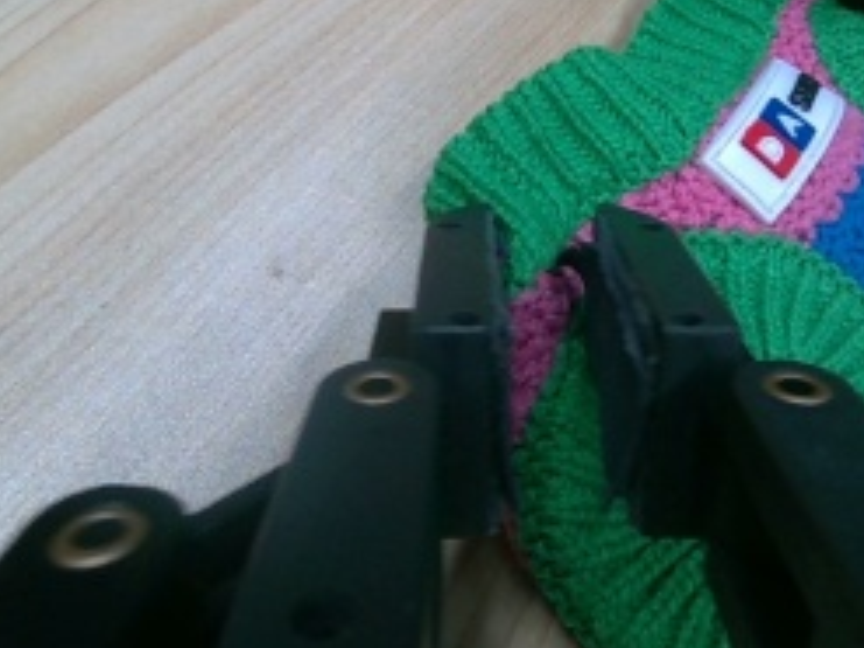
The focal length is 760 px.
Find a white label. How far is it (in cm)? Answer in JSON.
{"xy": [771, 141], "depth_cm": 12.6}
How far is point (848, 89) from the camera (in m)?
0.134
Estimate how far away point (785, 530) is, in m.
0.059
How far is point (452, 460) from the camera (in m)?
0.075
